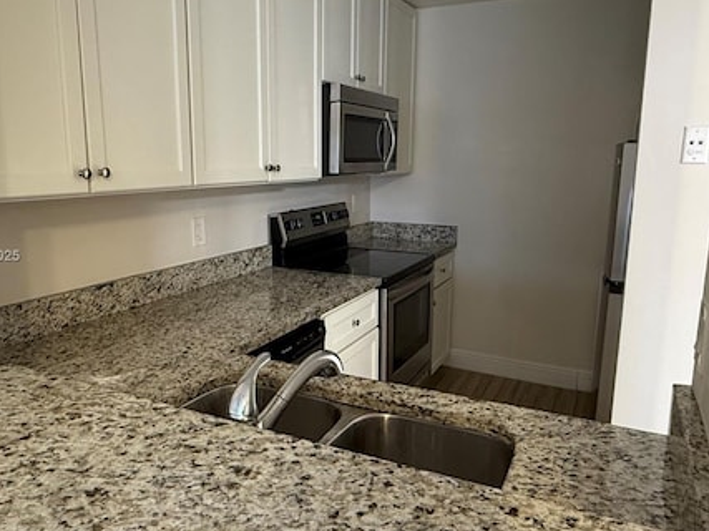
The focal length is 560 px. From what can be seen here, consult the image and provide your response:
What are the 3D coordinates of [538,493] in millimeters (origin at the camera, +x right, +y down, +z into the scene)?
(251, 312, 780)

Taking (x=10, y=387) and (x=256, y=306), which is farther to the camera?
(x=256, y=306)

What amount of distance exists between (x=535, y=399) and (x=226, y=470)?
3.06 meters

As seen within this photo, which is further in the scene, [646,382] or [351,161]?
[351,161]

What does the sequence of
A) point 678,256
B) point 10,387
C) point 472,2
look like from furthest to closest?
point 472,2, point 678,256, point 10,387

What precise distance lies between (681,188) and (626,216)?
1.95 feet

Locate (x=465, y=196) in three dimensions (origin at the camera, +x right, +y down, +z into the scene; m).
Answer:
(0.72, -0.45, 3.69)

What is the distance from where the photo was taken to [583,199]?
3391mm

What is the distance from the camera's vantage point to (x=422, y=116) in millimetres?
3725

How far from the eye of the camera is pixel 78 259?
5.94ft

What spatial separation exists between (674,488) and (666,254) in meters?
1.27

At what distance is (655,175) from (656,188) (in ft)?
0.14

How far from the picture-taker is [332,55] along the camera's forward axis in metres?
2.61

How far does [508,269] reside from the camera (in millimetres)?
3662

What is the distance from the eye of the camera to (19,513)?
647mm

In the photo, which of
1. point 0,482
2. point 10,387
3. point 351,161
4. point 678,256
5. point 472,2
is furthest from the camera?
point 472,2

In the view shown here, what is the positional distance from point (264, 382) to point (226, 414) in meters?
0.11

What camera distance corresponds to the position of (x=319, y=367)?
108 centimetres

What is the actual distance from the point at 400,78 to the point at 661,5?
5.99ft

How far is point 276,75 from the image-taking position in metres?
2.22

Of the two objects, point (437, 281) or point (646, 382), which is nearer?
point (646, 382)

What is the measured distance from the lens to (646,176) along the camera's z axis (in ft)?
6.11

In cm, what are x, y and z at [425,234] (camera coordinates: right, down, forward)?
(48, -21, 382)
